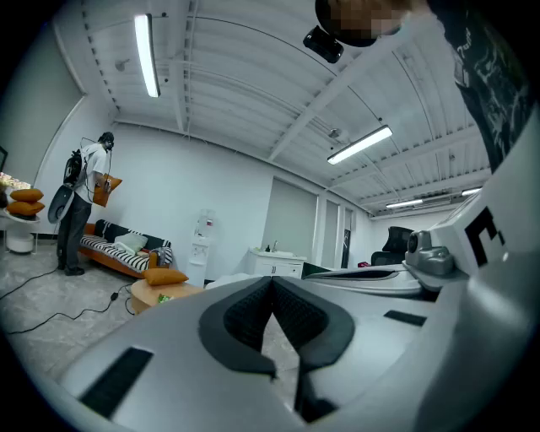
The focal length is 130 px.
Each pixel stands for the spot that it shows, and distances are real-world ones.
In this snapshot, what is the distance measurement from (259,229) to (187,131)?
93.97 inches

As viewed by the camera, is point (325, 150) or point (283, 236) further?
point (283, 236)

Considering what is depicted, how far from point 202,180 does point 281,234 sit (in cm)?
195.7

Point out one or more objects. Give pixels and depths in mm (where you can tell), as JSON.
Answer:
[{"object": "person", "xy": [85, 198]}, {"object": "striped sofa", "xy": [121, 247]}, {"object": "orange cushion", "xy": [166, 276], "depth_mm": 768}, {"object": "wooden table", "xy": [148, 294]}, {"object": "white cabinet", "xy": [276, 265], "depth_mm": 2044}, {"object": "water dispenser", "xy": [200, 244]}]

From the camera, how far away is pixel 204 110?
1.629 meters

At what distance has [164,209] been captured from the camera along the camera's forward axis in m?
1.804

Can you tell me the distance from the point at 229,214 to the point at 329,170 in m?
2.501

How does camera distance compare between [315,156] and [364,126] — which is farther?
[315,156]

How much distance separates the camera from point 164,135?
6.066 feet

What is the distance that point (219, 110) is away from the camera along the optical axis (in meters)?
1.660

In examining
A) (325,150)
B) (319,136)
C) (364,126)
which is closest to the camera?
(364,126)

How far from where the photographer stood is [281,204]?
290.6 centimetres

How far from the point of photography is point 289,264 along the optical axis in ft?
7.079

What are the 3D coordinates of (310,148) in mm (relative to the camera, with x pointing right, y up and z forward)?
(775, 1317, 2275)

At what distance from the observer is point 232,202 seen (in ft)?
7.654

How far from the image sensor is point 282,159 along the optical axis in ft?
8.886

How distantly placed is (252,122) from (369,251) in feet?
18.354

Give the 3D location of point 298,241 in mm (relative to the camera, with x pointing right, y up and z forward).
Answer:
(665, -623, 2984)
